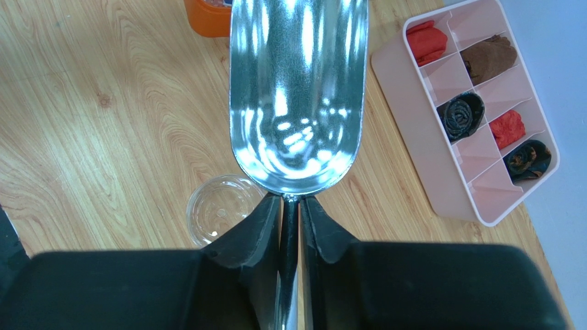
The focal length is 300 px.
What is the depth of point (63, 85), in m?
0.300
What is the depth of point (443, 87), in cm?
48.4
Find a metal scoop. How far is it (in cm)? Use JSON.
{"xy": [298, 38], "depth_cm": 11.9}
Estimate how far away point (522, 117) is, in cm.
50.2
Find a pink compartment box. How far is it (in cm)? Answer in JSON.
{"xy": [461, 186], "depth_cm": 40.0}
